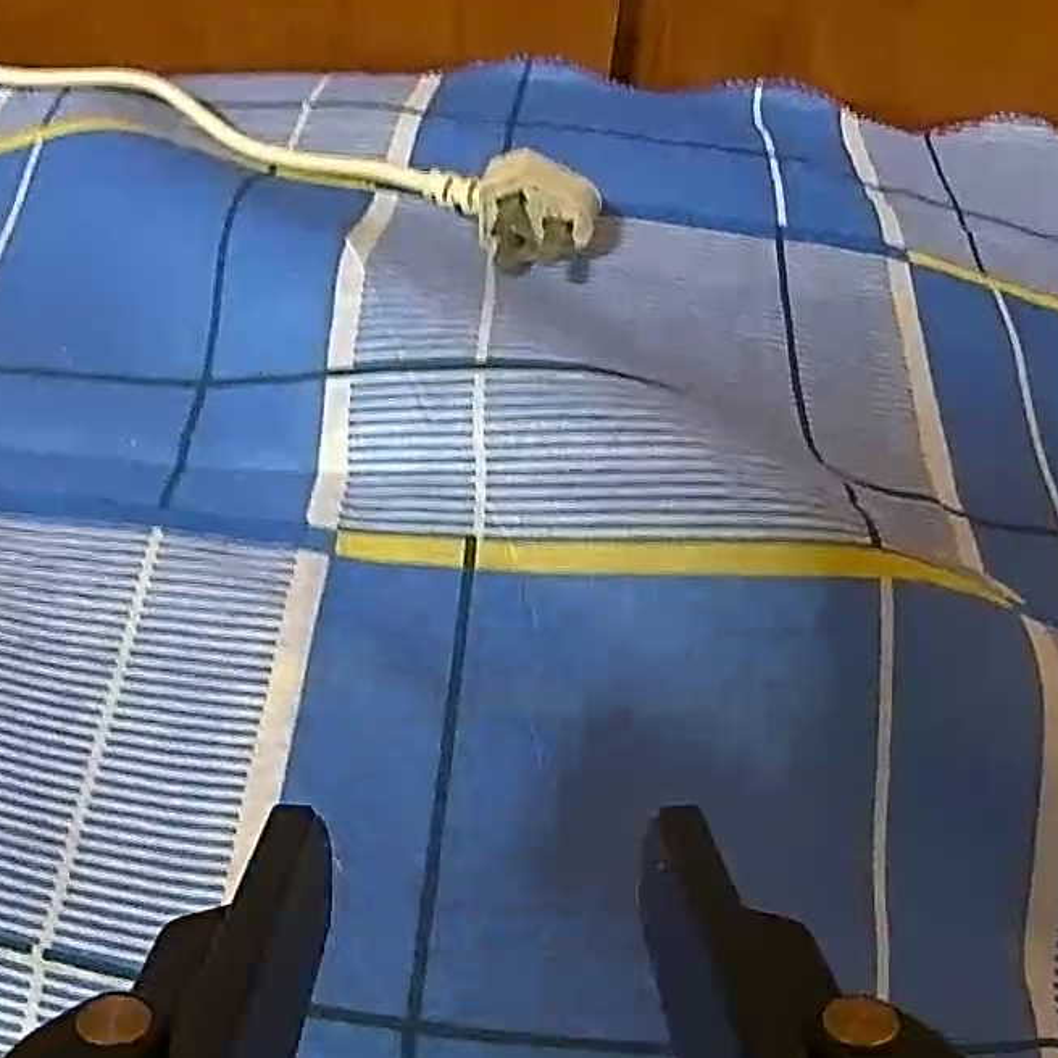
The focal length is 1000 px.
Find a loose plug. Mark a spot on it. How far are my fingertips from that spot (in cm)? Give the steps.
Where the fingertips would meet: at (490, 840), depth ≈ 12.9 cm
Loose plug: at (539, 212), depth ≈ 28.5 cm
Ahead = object depth - fingertip depth = 28.5 - 12.9 = 15.6 cm
Right of the fingertips ≈ 1.6 cm
Down from the fingertips ≈ -14.3 cm
Distance = √(ahead² + right² + down²) = √(15.6² + 1.6² + (-14.3)²) = 21.2 cm
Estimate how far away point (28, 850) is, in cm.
19.3
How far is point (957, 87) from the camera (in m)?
0.352
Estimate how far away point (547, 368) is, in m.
0.240
